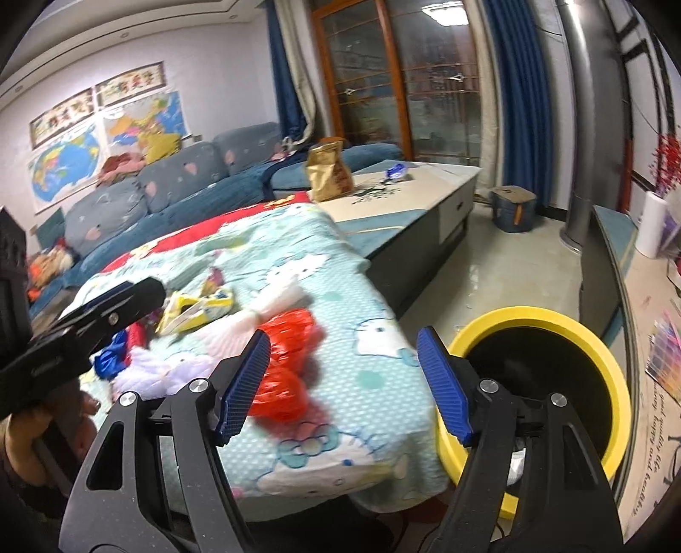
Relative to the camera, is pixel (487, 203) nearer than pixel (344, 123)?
Yes
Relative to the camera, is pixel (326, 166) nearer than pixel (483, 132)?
Yes
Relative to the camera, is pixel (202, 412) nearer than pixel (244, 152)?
Yes
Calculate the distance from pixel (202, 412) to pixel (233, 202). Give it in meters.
2.23 m
